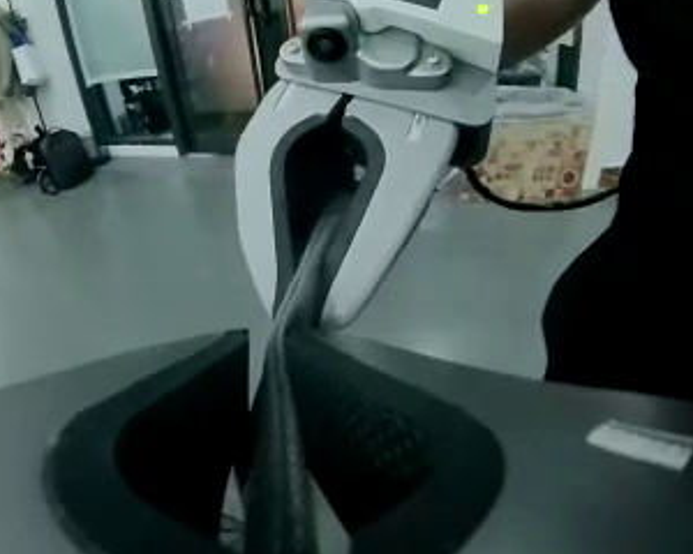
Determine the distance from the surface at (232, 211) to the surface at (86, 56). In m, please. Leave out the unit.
2.11
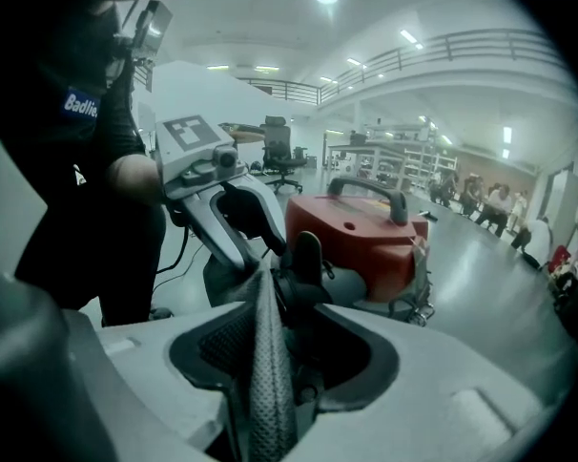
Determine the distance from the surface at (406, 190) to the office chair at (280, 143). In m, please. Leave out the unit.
3.30
